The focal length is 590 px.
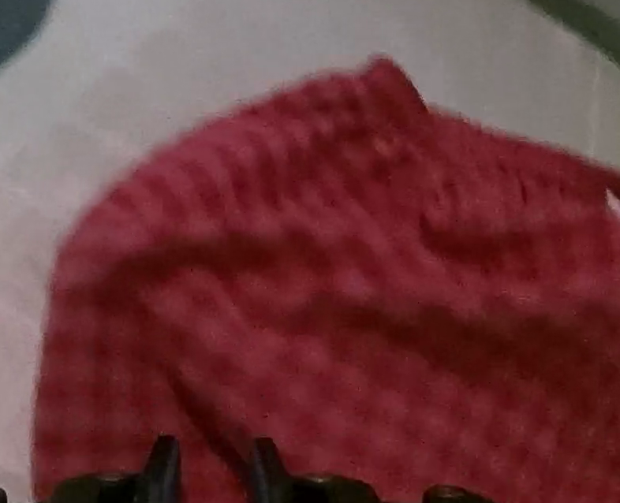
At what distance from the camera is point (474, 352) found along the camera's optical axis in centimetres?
20.2

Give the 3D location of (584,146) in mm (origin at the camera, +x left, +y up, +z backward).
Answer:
(-179, 71, -352)

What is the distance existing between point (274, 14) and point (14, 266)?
0.694 feet

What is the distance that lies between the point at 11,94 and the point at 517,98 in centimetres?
29.2

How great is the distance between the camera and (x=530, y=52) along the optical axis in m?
0.391

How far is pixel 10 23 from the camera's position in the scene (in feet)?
0.848

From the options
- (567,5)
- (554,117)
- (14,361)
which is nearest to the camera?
(14,361)

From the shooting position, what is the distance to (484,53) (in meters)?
0.370

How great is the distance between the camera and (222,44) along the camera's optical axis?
303 millimetres

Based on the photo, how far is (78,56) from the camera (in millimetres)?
275

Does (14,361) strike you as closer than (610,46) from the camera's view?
Yes

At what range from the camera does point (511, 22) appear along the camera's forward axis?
407 millimetres

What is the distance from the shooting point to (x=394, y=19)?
1.180 ft

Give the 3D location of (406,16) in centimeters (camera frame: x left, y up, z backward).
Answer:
(-6.7, 15.5, -36.7)

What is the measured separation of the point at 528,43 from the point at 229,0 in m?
0.218

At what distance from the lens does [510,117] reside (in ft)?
1.114

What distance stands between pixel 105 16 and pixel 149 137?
0.096m

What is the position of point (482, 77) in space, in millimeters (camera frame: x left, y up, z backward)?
(-111, 110, -353)

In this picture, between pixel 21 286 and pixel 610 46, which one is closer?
pixel 21 286

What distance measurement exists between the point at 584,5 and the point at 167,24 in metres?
0.336

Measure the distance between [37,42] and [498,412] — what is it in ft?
0.906

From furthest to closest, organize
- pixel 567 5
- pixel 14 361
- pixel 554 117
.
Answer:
1. pixel 567 5
2. pixel 554 117
3. pixel 14 361
